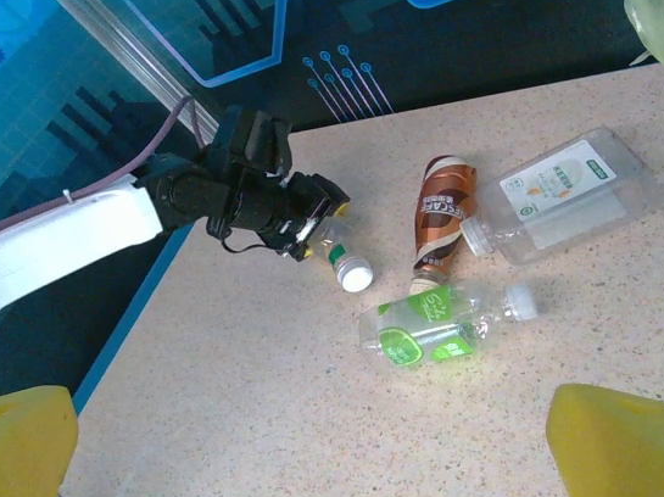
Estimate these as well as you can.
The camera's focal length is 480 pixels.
How far is the brown-labelled bottle seen at (445, 202) laterally from where the fingertips are?
Answer:
Roughly 15 centimetres to the right for the brown-labelled bottle seen at (445, 202).
Along the direction of approach, how far does the brown-labelled bottle seen at (445, 202) lie ahead of the tips?
Answer:
40 centimetres from the fingertips.
